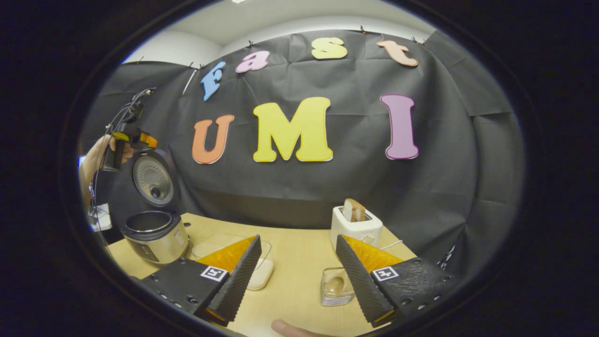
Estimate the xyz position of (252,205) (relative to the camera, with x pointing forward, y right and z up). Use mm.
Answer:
(715, -211, -127)

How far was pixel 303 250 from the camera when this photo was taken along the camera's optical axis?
0.52 meters

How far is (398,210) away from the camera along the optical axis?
57.2 centimetres

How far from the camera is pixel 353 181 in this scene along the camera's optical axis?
57.2cm

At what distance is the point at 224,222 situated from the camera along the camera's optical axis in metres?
0.76

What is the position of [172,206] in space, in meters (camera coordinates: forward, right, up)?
(0.377, -0.405, -0.090)

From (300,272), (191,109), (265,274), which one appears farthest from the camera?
(191,109)

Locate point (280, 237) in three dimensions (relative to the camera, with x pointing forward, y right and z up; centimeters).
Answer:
(62.2, -6.5, -26.6)

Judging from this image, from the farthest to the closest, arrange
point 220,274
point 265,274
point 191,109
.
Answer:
point 191,109
point 265,274
point 220,274

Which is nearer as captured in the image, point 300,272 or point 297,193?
point 300,272

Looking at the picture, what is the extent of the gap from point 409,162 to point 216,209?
999mm

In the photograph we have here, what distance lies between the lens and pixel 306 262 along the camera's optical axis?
440mm

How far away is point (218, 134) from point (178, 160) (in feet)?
1.31

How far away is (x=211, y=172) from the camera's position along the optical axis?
74.5cm

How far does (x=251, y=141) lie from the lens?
0.68 m

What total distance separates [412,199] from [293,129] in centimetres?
62.5

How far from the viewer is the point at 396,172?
52.1 cm

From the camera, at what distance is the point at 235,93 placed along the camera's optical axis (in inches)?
26.49

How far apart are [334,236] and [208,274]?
51.0 centimetres

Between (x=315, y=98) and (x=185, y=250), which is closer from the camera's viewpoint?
(x=185, y=250)

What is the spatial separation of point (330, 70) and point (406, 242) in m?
1.00

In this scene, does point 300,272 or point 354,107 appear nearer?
point 300,272

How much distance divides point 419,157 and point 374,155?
21.1cm
